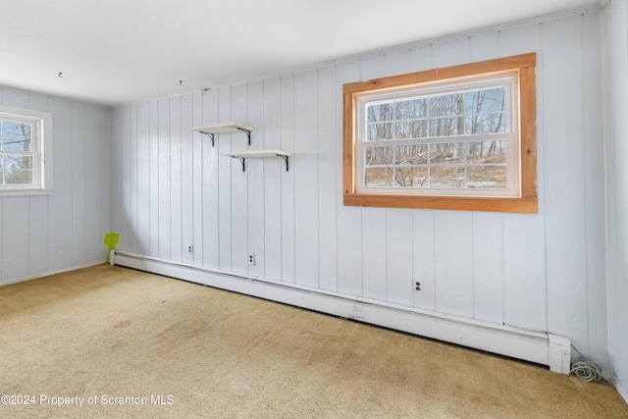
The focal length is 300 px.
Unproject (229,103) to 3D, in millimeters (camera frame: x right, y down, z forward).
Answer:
(-929, -1160, 3268)

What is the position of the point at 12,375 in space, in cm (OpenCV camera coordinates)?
(-177, 97, 175)

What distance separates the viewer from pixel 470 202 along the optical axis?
2174 mm

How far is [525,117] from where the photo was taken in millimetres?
1991

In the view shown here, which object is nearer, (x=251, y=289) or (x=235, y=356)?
(x=235, y=356)

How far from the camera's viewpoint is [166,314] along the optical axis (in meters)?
2.64

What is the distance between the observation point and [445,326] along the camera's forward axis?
7.21 ft

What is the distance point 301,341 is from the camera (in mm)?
2189

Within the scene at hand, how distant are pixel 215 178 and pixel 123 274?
1807mm

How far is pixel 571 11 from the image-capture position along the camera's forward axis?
1865mm

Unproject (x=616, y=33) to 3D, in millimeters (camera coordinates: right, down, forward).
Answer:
(1696, -984, 1672)

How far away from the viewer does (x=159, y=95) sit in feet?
12.1

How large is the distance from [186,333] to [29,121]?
11.2 feet

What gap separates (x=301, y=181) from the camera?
2.85m

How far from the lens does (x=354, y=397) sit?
5.28ft

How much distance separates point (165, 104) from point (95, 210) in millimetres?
1859

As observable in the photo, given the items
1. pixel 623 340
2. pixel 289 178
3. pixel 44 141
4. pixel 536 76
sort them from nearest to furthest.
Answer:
1. pixel 623 340
2. pixel 536 76
3. pixel 289 178
4. pixel 44 141

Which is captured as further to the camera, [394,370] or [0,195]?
[0,195]

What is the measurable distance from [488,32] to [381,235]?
5.43 ft

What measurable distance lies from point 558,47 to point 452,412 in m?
2.29

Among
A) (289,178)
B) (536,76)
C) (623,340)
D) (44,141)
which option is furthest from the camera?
(44,141)

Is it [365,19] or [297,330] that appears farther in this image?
[297,330]

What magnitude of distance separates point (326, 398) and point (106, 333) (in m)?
1.79
